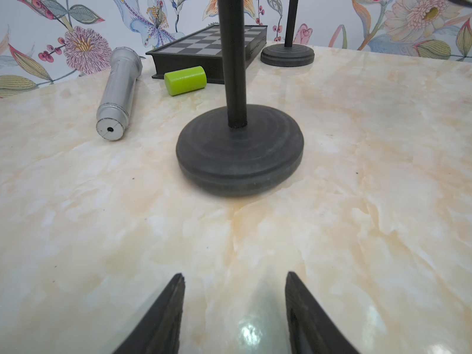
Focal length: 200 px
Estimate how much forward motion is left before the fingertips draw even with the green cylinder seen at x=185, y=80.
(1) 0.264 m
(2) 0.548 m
1

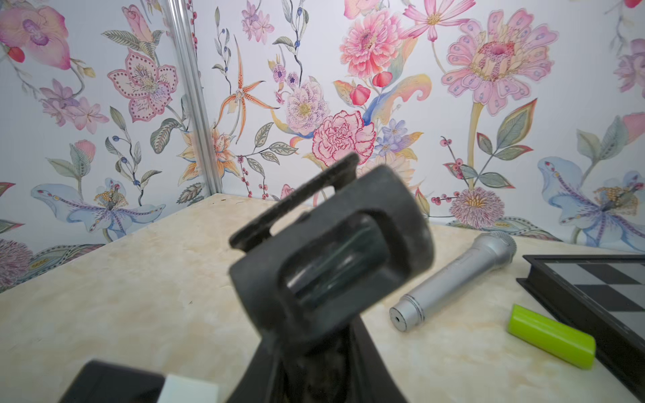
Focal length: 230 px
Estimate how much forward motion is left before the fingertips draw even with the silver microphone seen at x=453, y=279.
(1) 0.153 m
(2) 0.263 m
1

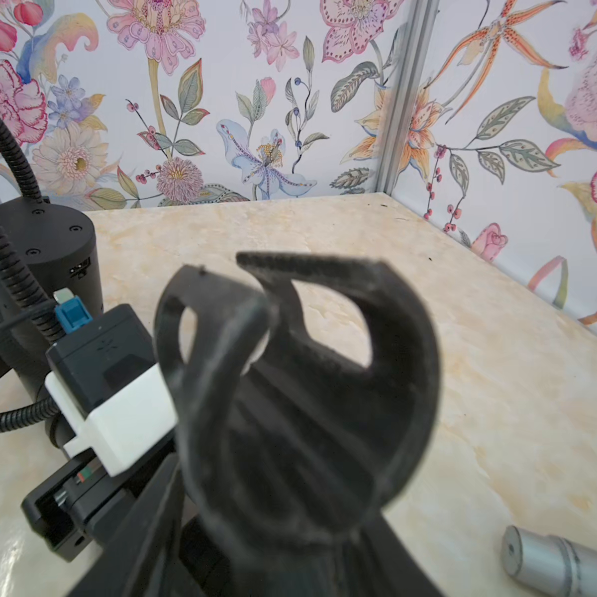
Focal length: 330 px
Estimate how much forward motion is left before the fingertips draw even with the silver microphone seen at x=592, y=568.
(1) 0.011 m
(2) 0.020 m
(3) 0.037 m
3

